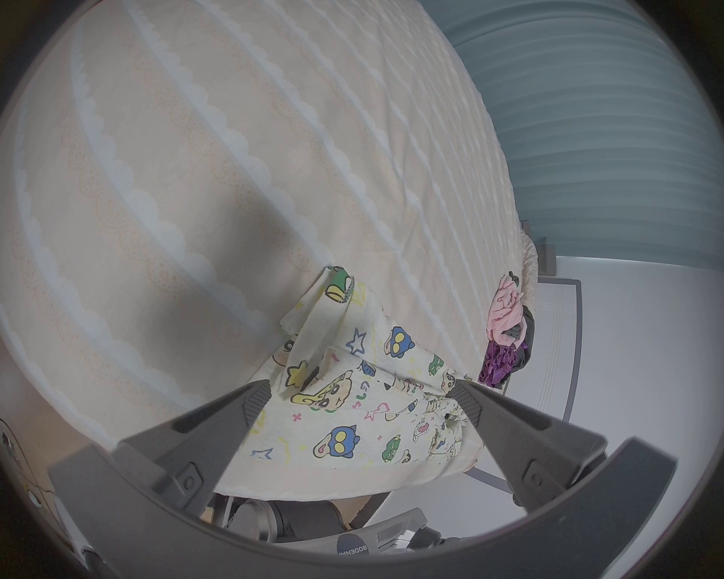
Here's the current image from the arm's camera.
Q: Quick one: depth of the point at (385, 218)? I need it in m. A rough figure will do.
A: 0.21
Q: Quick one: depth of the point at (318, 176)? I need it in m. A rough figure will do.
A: 0.16
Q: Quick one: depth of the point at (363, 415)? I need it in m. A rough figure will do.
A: 0.18
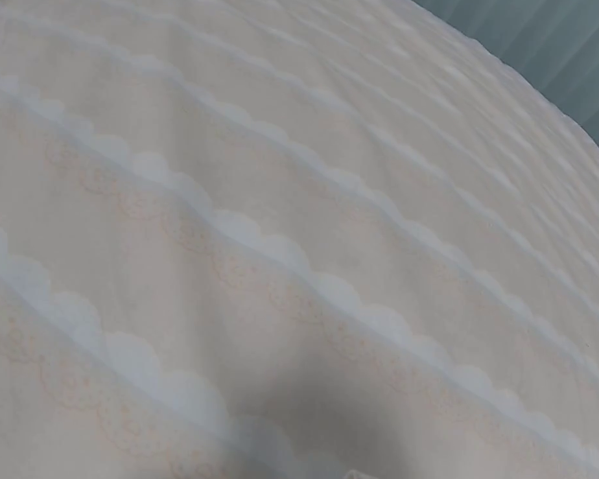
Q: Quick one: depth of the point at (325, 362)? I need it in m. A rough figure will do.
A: 0.13
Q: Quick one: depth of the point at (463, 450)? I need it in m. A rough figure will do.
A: 0.12
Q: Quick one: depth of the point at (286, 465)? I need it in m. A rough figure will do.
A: 0.10
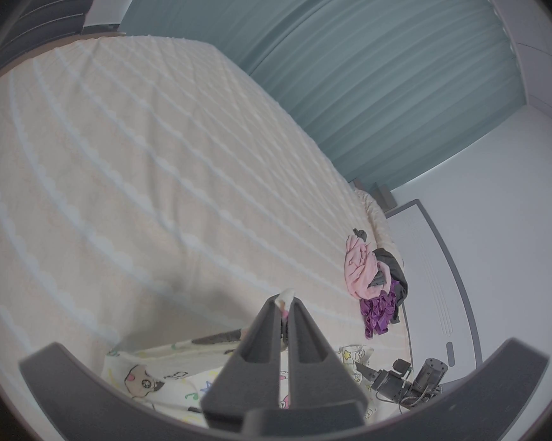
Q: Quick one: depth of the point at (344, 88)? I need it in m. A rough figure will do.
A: 0.95
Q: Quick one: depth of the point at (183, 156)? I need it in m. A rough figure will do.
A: 0.27
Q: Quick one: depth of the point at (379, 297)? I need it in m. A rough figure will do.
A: 0.48
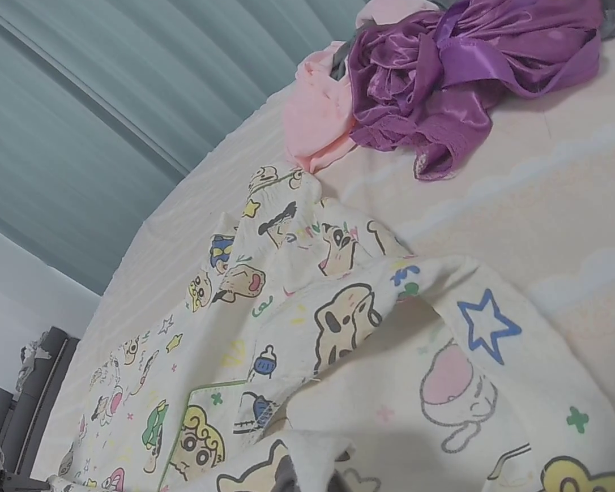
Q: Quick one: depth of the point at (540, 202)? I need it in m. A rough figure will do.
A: 0.13
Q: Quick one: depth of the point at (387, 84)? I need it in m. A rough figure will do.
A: 0.24
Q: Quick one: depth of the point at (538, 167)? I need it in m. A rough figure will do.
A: 0.14
